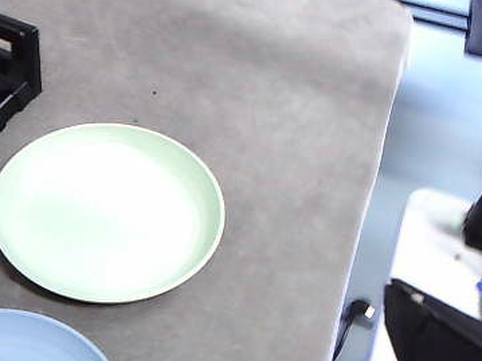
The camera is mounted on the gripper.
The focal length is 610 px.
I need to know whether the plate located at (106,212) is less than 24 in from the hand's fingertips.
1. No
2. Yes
2

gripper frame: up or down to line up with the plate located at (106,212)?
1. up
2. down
2

